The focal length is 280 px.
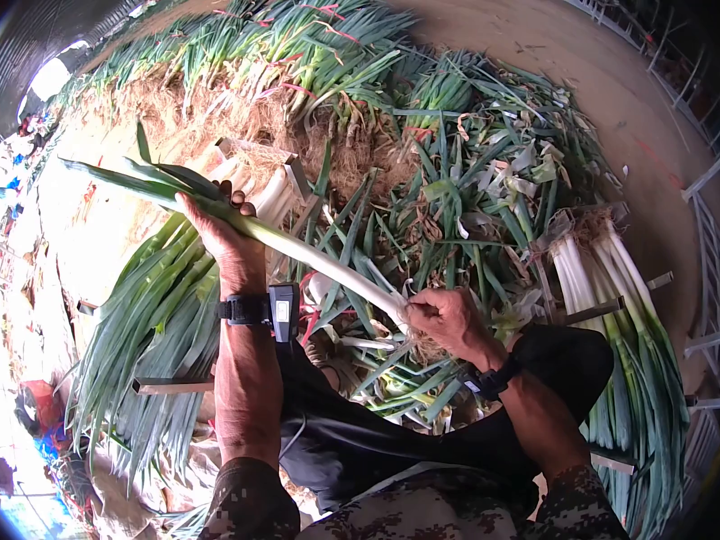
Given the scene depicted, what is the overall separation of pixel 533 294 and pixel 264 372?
715 mm

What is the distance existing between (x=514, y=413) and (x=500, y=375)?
0.061 meters

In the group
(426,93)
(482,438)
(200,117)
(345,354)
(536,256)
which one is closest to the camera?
(482,438)

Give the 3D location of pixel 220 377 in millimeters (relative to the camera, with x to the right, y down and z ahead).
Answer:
(-168, 131, 285)

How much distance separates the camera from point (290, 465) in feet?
1.120

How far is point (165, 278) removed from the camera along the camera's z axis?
503 millimetres

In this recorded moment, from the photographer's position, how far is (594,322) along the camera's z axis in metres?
0.476

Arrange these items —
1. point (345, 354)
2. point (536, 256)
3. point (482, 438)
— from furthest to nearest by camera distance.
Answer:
1. point (345, 354)
2. point (536, 256)
3. point (482, 438)

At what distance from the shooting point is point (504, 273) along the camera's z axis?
0.763 m

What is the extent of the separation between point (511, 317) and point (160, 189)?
0.842 metres

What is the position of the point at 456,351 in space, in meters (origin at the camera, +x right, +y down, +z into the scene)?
(0.122, 0.101, 0.321)

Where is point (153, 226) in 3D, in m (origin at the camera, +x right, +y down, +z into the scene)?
(-0.985, -0.210, 1.043)

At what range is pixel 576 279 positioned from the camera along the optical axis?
1.766 ft

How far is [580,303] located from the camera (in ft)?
1.718

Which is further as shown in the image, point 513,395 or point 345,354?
point 345,354

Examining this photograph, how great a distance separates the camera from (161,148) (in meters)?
1.219

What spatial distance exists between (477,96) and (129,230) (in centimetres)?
188.2

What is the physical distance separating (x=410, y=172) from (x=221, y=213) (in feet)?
2.467

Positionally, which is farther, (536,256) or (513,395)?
(536,256)

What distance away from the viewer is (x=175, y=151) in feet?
3.839

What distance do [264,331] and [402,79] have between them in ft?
4.032

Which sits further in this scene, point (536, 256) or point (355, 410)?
point (536, 256)

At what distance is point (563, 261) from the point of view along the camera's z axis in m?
0.584
